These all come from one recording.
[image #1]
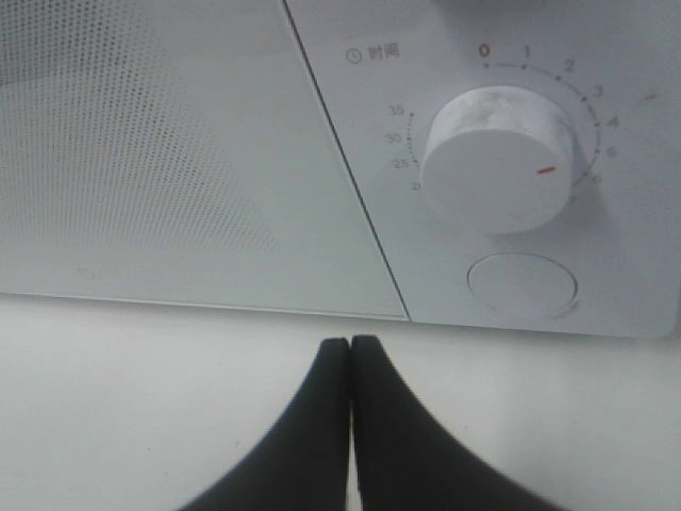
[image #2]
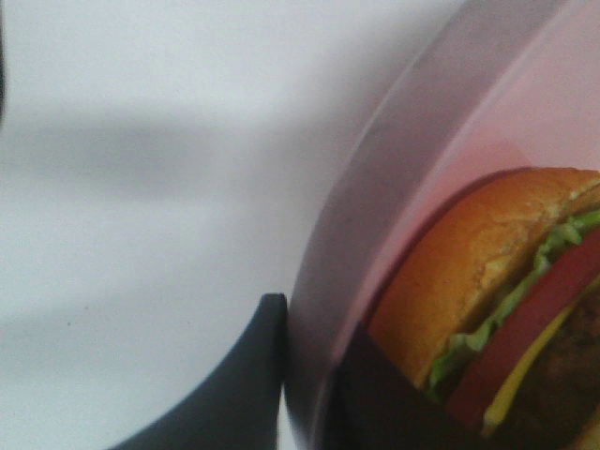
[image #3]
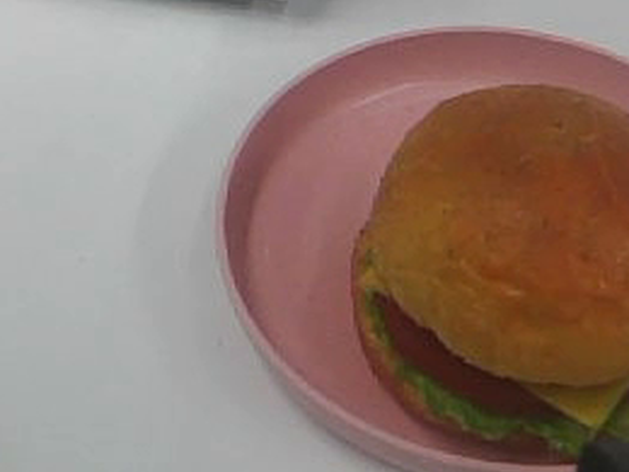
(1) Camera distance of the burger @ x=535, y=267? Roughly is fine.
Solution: About 34 centimetres
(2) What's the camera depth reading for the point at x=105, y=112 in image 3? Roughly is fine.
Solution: About 49 centimetres
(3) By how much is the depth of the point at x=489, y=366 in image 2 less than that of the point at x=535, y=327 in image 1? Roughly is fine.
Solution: 11 centimetres
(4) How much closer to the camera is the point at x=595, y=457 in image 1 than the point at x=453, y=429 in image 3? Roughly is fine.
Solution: 20 centimetres
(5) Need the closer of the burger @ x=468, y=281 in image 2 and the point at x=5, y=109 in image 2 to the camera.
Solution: The burger @ x=468, y=281 in image 2
